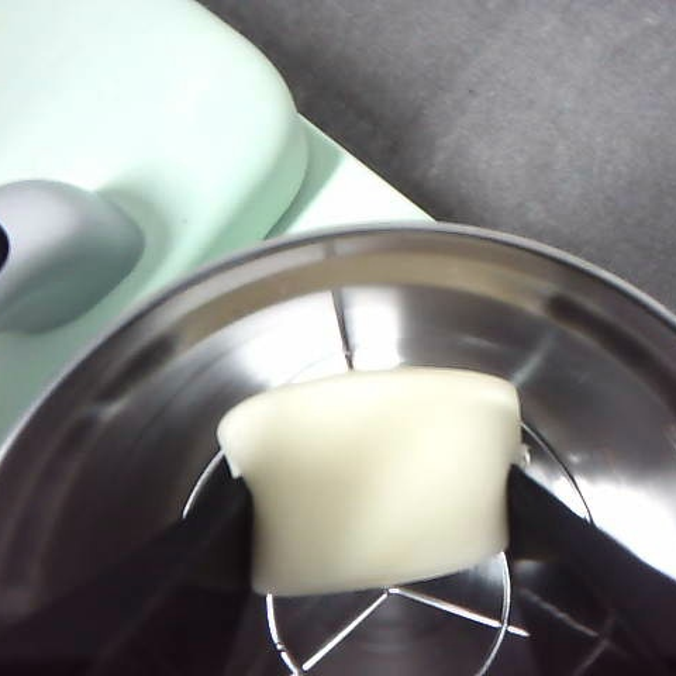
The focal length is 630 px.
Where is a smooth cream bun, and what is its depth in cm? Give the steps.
Position in the image: (376, 471)
Opposite edges: (252, 492), (511, 463)
Size in the image = √((511 - 252)² + (492 - 463)²) = 261 px
True size ≈ 4.3 cm
Distance from the camera = focal length × true size / size in the image = 630 × 4.3 / 261 = 10.4 cm
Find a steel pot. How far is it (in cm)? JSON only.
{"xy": [649, 421], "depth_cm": 12.4}
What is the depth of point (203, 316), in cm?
11.6
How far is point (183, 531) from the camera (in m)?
0.10
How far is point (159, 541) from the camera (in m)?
0.09
